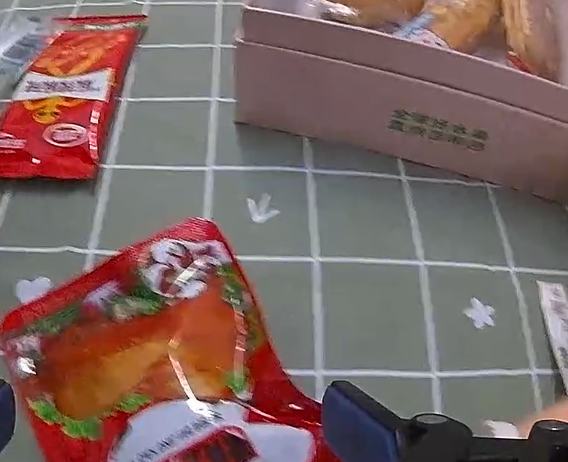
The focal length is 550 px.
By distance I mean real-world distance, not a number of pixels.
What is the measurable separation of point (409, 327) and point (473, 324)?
0.097ft

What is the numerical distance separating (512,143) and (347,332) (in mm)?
122

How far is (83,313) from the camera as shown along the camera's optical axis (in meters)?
0.20

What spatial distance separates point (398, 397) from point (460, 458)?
0.13m

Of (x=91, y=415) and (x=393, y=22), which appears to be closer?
(x=91, y=415)

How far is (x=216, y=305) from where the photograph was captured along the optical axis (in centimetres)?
19.7

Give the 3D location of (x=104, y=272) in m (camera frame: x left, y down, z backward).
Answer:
(0.068, 0.016, -0.205)

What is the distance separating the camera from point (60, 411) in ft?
0.58

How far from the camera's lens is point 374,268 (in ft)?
0.78

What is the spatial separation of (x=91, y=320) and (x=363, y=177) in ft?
0.47

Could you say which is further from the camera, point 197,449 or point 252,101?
point 252,101

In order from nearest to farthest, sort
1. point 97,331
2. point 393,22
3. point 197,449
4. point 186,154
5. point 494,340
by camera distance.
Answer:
1. point 197,449
2. point 97,331
3. point 494,340
4. point 186,154
5. point 393,22

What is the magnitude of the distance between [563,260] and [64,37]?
11.92 inches

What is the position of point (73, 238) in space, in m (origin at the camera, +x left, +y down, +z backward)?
(0.091, 0.003, -0.230)

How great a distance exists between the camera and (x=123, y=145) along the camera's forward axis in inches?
10.39

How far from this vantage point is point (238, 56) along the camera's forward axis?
0.25 meters

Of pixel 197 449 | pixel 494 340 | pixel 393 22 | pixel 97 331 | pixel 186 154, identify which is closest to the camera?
pixel 197 449

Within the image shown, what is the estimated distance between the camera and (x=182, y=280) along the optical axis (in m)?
0.20

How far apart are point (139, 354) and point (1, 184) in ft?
0.40

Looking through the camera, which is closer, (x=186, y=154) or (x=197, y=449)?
(x=197, y=449)

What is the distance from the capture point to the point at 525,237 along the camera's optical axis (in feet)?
0.84

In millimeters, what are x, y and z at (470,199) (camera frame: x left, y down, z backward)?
(-93, -16, -266)

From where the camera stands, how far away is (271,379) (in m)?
0.18
